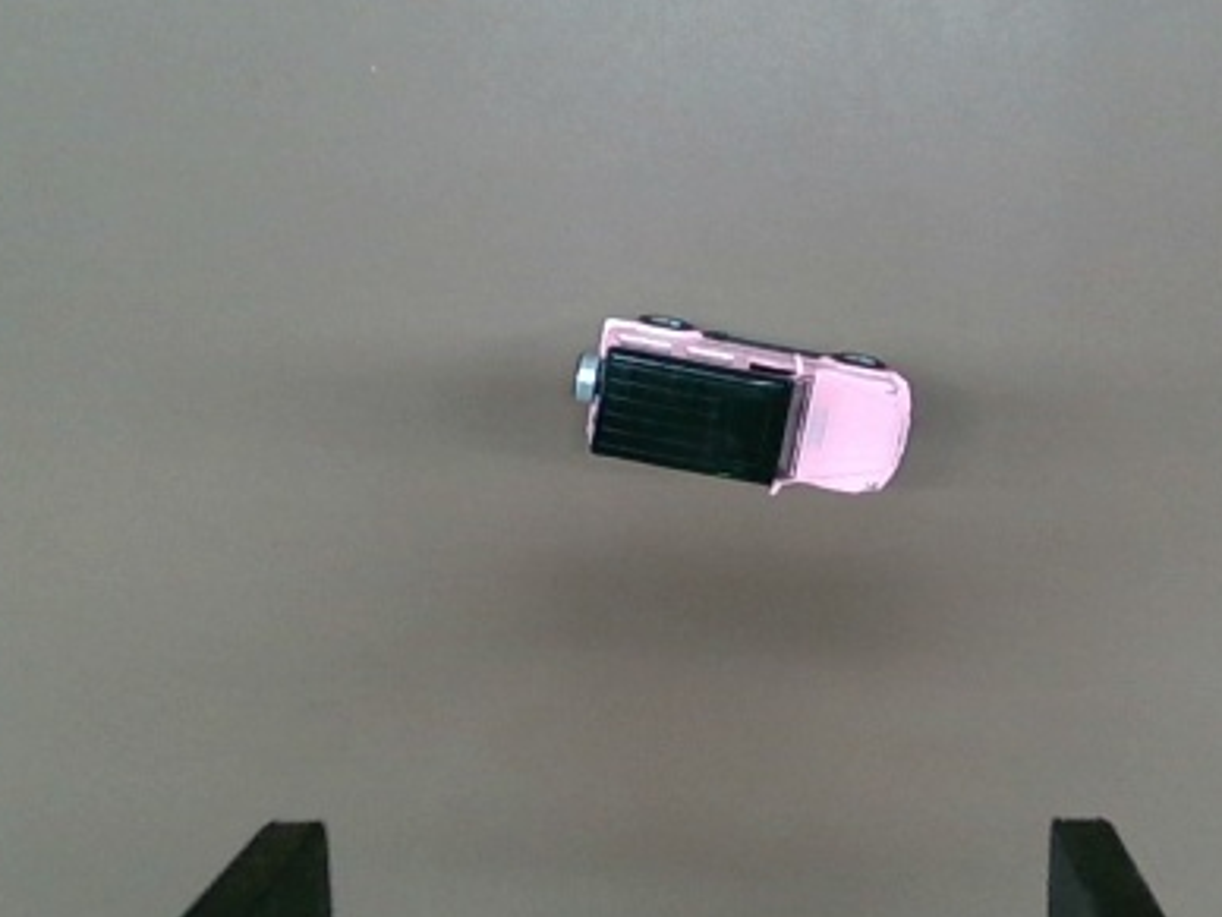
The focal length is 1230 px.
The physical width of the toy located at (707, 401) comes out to 53 millimeters.
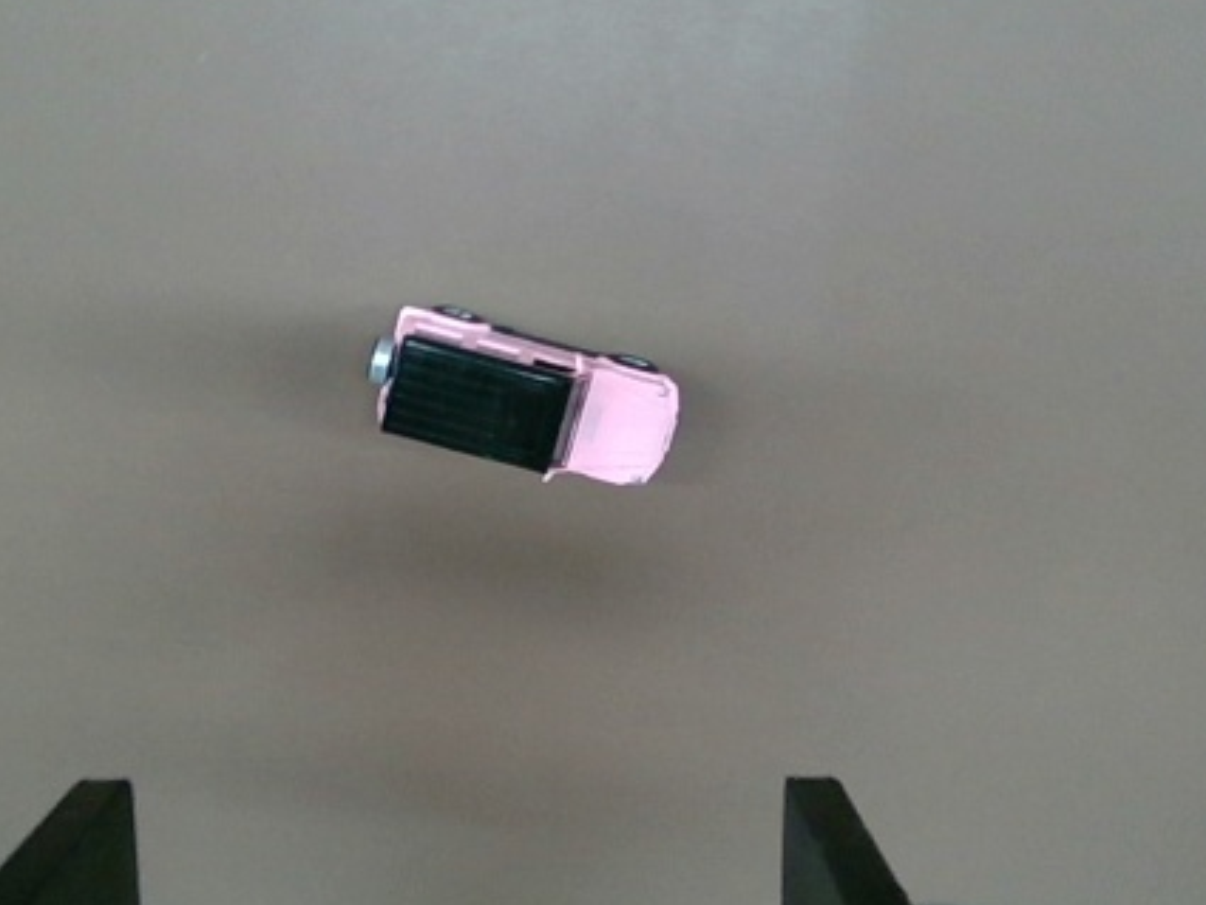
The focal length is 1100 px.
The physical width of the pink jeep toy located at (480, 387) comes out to 52 millimeters.
